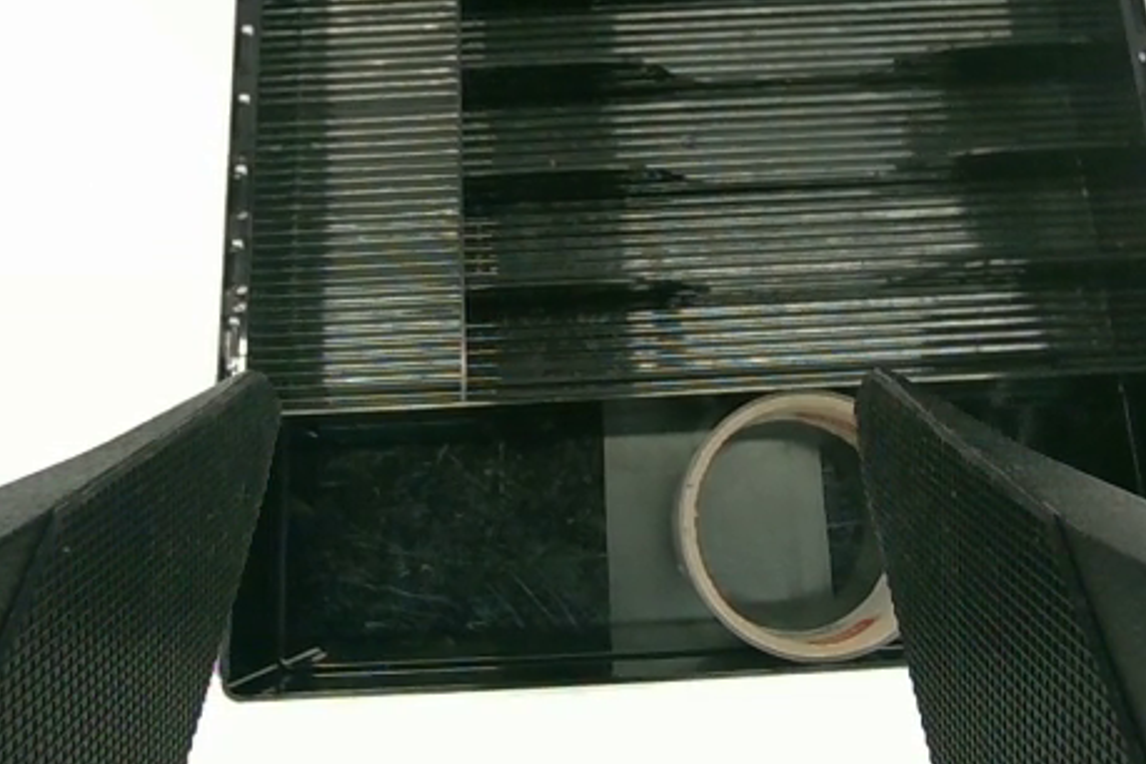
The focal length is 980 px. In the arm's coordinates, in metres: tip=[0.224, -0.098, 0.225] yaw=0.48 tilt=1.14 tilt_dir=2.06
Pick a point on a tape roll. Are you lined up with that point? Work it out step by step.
Tape roll: at (867, 625)
Where the gripper would land if lowered vertically: (590, 522)
Error right in the image ≈ 0.089 m
Error up in the image ≈ -0.034 m
Image right, in the arm's axes = (cos(yaw), sin(yaw)) = (cos(0.48), sin(0.48)) = (0.887, 0.462)
Image up, in the arm's axes = (-sin(yaw), cos(yaw)) = (-0.462, 0.887)
Move = error right · image right + error up · image up = 0.089 · (0.887, 0.462) + (-0.034) · (-0.462, 0.887) = (0.095, 0.011) m
Goal = tip + move = (0.224, -0.098) + (0.095, 0.011) = (0.319, -0.087) m
Length of the move = √(0.095² + 0.011²) = 0.096 m
Lined up (within 0.02 m)? 0.096 ≥ 0.02, so no
